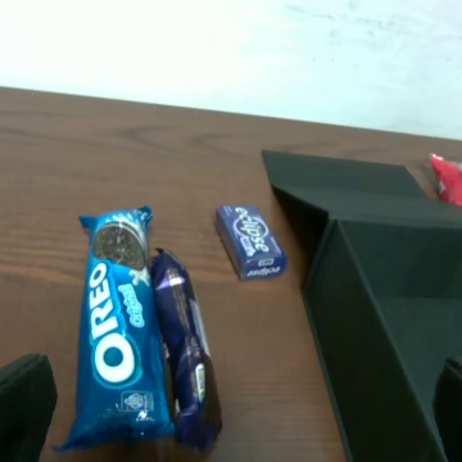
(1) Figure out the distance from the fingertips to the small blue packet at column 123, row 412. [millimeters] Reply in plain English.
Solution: Distance from the fingertips to the small blue packet at column 123, row 412: 141 millimeters.
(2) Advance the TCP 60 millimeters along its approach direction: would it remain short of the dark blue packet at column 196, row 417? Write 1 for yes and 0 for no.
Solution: 1
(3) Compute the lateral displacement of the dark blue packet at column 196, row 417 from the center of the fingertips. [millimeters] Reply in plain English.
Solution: The left/right gap between the gripper fingers and the dark blue packet at column 196, row 417 measures 23 millimeters left.
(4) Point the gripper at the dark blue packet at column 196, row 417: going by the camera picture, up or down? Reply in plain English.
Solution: Pointing the TCP at the dark blue packet at column 196, row 417 means moving it in the image down.
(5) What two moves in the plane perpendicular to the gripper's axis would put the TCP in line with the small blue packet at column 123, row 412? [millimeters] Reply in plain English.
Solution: To line the gripper up with the small blue packet at column 123, row 412 in its own frame, it should move 59 millimeters left and 102 millimeters down.
